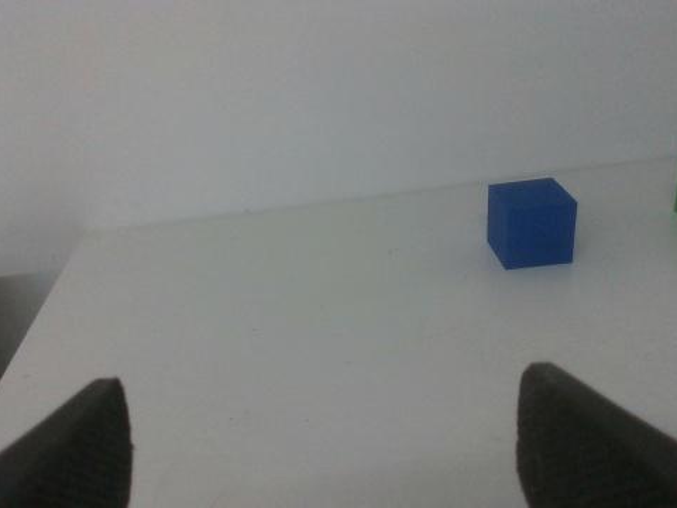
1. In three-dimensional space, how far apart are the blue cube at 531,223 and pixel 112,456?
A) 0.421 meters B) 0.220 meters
A
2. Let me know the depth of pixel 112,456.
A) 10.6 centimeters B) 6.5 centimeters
A
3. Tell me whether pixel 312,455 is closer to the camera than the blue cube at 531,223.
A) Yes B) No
A
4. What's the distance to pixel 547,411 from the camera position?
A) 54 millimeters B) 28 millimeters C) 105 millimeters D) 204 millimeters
C
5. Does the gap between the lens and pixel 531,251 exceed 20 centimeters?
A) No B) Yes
B
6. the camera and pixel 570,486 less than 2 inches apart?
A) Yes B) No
B
